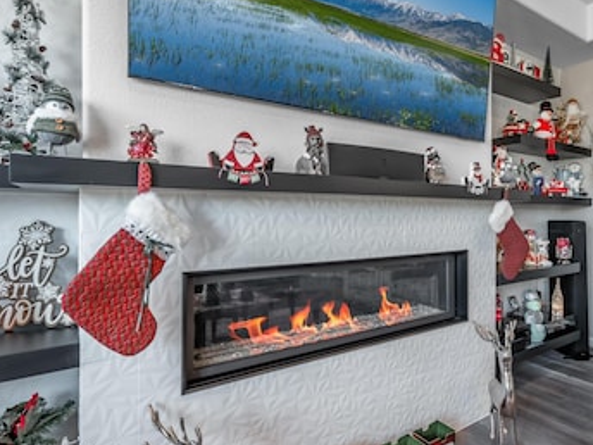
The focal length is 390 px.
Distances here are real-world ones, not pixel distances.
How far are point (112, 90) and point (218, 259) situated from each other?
2.17 ft

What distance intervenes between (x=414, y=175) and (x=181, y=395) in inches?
53.3

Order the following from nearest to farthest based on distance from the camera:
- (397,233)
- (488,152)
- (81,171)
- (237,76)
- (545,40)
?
1. (81,171)
2. (237,76)
3. (397,233)
4. (488,152)
5. (545,40)

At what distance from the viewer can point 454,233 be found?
6.79 feet

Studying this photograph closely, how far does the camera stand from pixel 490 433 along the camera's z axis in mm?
2024

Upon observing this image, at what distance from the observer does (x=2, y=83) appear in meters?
1.46

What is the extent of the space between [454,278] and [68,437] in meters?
1.86

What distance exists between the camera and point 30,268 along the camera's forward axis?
4.86 ft

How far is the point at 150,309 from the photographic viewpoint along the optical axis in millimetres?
1373

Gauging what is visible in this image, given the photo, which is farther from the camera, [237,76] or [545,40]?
[545,40]

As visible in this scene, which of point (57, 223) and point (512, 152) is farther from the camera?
point (512, 152)

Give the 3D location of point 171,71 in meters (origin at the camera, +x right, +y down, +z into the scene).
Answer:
(-0.41, -0.53, 1.43)

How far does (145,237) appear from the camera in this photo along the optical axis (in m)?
1.26

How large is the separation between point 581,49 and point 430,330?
283 centimetres

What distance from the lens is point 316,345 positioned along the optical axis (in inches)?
66.7

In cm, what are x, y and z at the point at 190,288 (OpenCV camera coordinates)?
(-35, 23, 146)

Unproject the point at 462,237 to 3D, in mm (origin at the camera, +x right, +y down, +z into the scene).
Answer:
(980, 83, 2103)

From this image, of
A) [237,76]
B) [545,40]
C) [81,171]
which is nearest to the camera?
[81,171]

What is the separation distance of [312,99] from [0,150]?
1063mm

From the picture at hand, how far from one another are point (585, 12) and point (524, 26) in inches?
25.8

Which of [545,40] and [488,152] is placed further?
[545,40]

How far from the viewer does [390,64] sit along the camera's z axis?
180cm

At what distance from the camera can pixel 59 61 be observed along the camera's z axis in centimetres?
153
